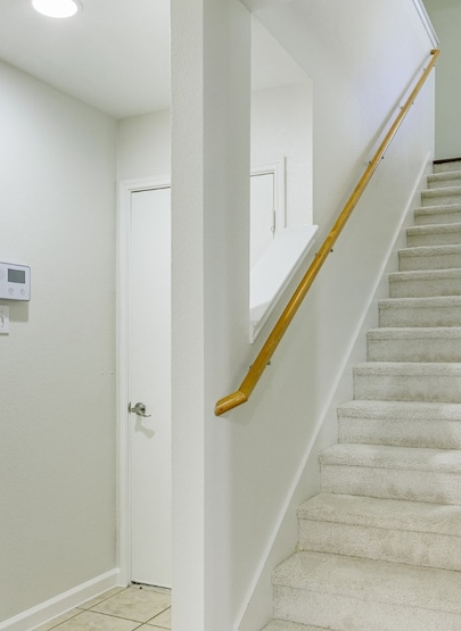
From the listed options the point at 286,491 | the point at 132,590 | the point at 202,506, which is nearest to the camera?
the point at 202,506

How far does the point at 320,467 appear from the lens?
2871mm

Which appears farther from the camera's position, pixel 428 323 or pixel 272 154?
pixel 428 323

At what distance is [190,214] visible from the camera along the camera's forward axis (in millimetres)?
2041

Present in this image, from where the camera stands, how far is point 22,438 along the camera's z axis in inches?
112

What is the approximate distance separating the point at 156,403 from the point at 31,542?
88 cm

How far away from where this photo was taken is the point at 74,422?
3143 mm

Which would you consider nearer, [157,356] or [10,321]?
[10,321]

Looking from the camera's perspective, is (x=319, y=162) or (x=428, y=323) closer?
(x=319, y=162)

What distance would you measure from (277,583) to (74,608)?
1.20m

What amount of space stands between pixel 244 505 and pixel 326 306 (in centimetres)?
116

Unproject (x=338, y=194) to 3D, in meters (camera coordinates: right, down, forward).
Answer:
(0.55, -0.61, 3.25)

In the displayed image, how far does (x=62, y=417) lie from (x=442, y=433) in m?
1.76

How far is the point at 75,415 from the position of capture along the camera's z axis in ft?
10.3

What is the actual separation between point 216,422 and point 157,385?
1.29 m

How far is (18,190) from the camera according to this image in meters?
2.88

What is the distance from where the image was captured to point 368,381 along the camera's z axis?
3335 millimetres

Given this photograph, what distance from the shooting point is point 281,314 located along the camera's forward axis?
252cm

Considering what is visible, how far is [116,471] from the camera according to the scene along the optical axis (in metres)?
3.39

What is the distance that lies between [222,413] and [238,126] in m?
0.99

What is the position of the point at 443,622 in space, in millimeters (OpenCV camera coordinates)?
(704, 1017, 2074)

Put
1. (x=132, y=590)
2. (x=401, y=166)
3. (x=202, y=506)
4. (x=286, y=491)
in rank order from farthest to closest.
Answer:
(x=401, y=166) > (x=132, y=590) > (x=286, y=491) > (x=202, y=506)

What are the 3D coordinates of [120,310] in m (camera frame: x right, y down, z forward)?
(-0.58, -0.02, 3.42)
